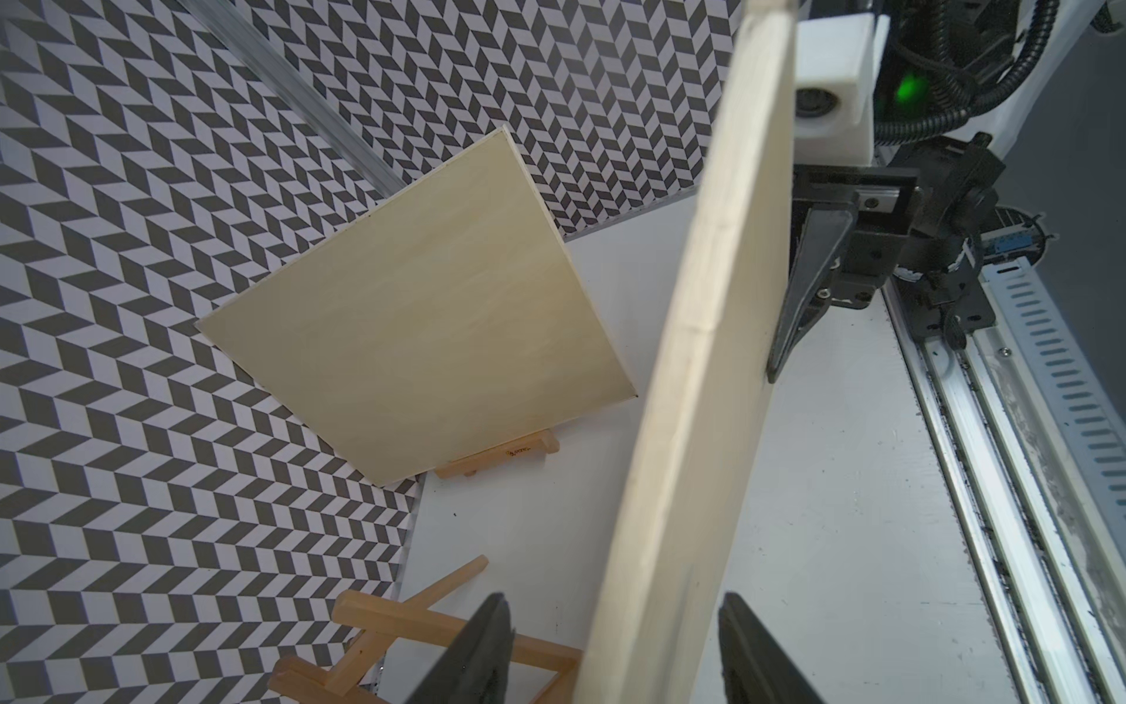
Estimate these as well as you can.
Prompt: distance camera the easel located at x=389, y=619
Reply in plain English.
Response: The easel located at x=389, y=619 has a depth from the camera of 27.7 cm.

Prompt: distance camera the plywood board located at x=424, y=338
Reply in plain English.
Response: The plywood board located at x=424, y=338 has a depth from the camera of 38.8 cm.

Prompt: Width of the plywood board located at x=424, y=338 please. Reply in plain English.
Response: The physical width of the plywood board located at x=424, y=338 comes out to 27.5 cm.

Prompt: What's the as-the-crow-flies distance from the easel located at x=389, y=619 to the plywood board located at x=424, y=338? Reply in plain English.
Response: The real-world distance between the easel located at x=389, y=619 and the plywood board located at x=424, y=338 is approximately 22.3 cm.

